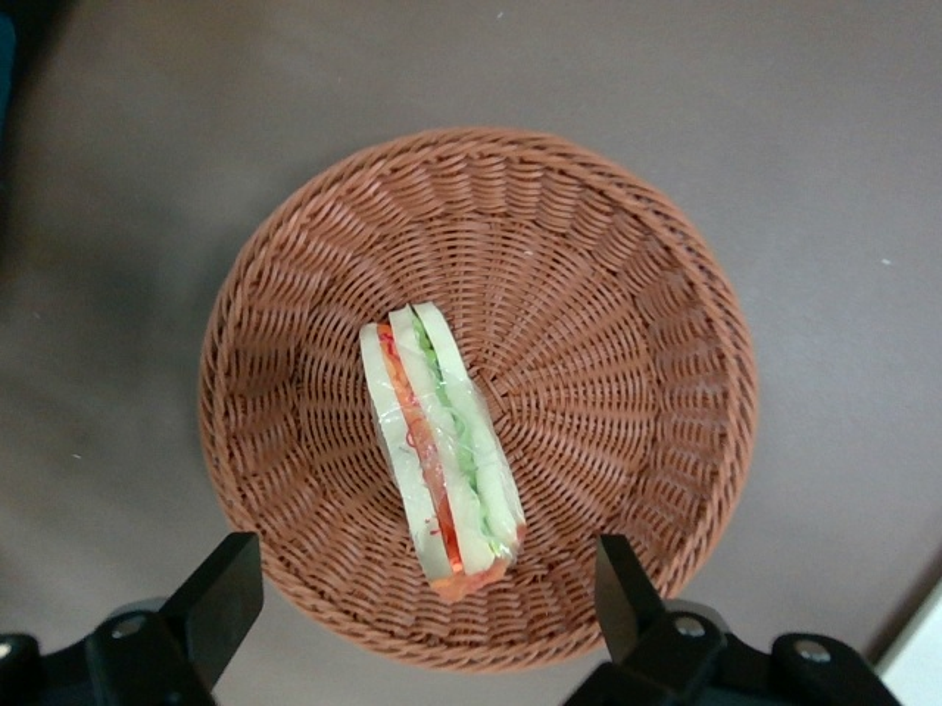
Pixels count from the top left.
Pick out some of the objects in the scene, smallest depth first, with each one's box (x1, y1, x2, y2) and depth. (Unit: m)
1. wrapped sandwich: [361, 303, 525, 602], 0.256 m
2. brown wicker basket: [200, 129, 757, 672], 0.327 m

